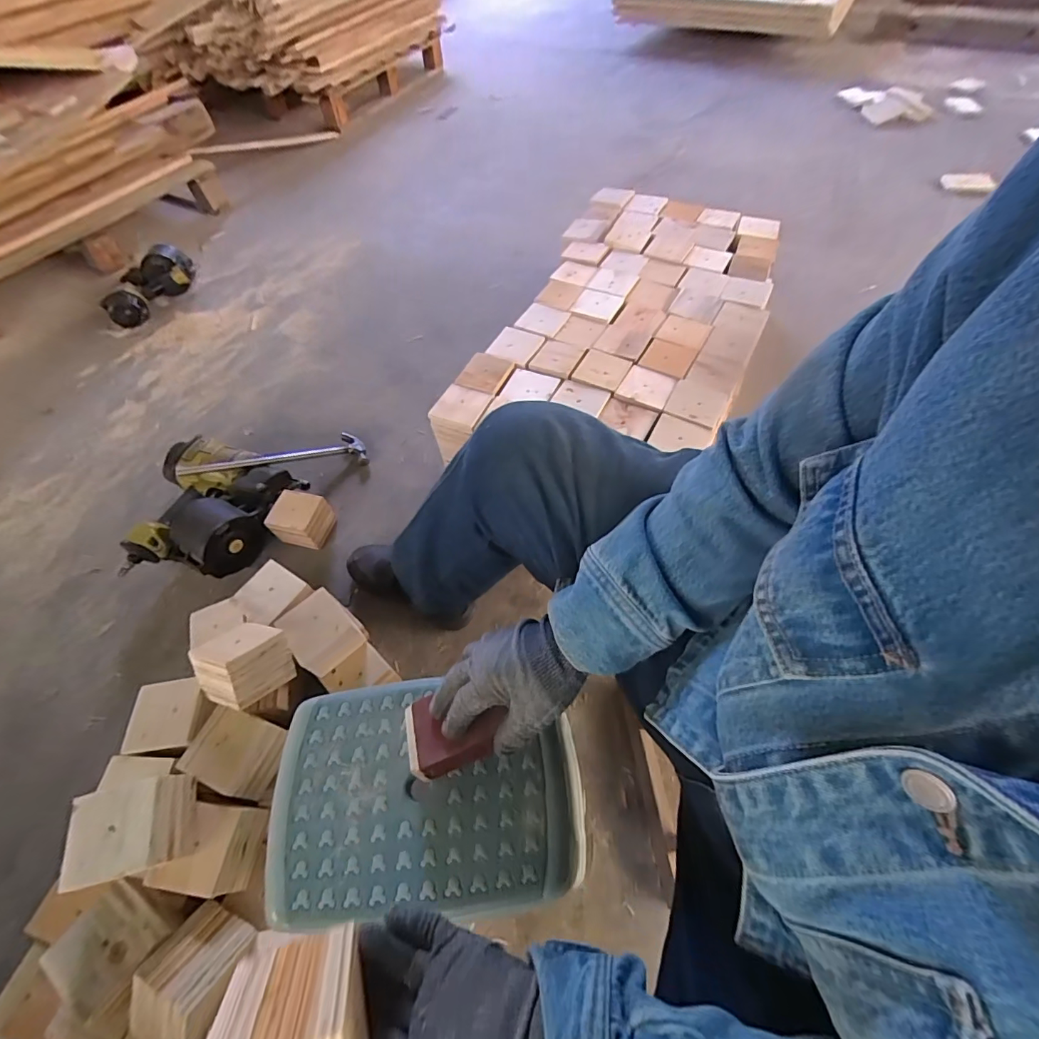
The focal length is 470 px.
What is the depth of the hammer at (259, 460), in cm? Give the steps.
Edge pixels: (174, 462), (364, 445)
True size across the view ≈ 42.4 cm
Size in the image = √((364 − 174)² + (462 − 445)²) = 191 px
Distance from the camera = focal length × true size ÷ size in the image = 470 × 42.4 ÷ 191 = 104.3 cm
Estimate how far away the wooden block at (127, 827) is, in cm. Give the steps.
Edge pixels: (59, 891), (193, 780)
True size across the view ≈ 21.4 cm
Size in the image = √((193 − 59)² + (891 − 780)²) = 174 px
Distance from the camera = focal length × true size ÷ size in the image = 470 × 21.4 ÷ 174 = 57.8 cm
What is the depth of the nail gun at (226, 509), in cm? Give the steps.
Edge pixels: (197, 436), (125, 573)
True size across the view ≈ 32.9 cm
Size in the image = √((197 − 125)² + (573 − 436)²) = 155 px
Distance from the camera = focal length × true size ÷ size in the image = 470 × 32.9 ÷ 155 = 99.8 cm
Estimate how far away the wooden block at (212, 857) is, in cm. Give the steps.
Edge pixels: (154, 867), (262, 867)
True size across the view ≈ 14.3 cm
Size in the image = 262 − 154 = 108 px
Distance from the camera = focal length × true size ÷ size in the image = 470 × 14.3 ÷ 108 = 62.2 cm
